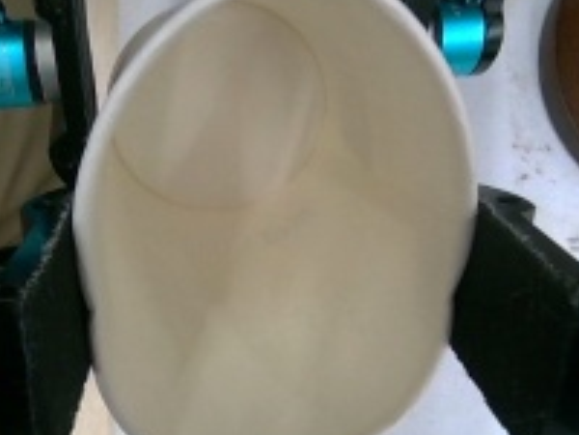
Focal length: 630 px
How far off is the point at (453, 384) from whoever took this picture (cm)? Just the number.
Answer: 21.9
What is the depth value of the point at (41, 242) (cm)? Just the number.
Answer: 7.8
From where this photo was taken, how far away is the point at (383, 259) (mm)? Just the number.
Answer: 112
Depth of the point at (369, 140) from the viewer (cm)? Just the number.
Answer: 11.5
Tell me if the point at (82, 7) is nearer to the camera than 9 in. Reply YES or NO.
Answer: YES
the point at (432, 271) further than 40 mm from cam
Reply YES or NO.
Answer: YES
